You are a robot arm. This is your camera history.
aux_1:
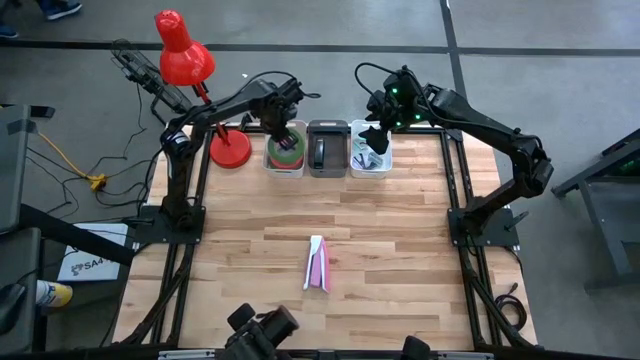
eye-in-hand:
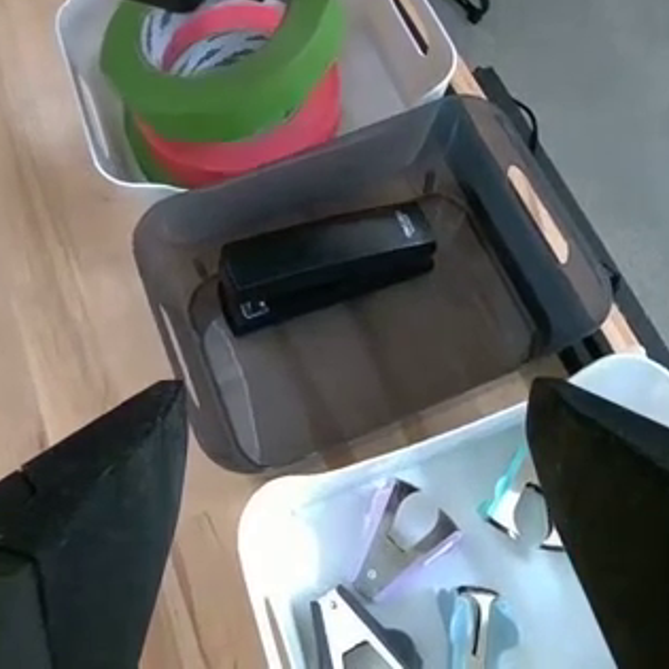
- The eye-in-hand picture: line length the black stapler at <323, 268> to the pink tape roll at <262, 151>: 7.1 cm
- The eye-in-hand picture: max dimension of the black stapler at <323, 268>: 11.7 cm
